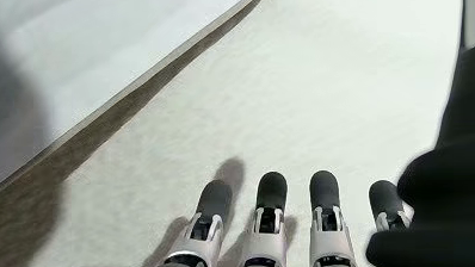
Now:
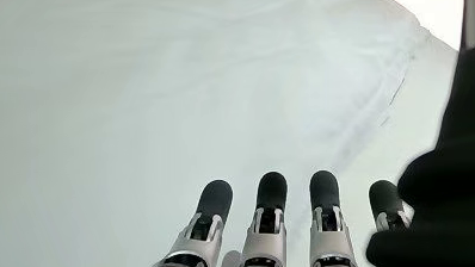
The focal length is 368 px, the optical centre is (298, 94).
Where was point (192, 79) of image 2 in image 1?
out of view
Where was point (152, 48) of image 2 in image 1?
out of view
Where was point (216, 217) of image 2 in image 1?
on the gripper
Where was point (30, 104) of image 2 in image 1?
out of view
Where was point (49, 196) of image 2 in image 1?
out of view
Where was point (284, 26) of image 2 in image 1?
out of view
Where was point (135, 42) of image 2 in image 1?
out of view
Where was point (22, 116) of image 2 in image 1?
out of view
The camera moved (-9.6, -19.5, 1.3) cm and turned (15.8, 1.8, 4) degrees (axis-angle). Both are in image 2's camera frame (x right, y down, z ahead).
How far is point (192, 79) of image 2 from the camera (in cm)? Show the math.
Same point in image 1: out of view, so can't triangulate
Estimated depth ≈ 39.6 cm
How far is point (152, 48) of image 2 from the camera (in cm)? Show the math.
Same point in image 1: out of view, so can't triangulate
Estimated depth ≈ 40.4 cm
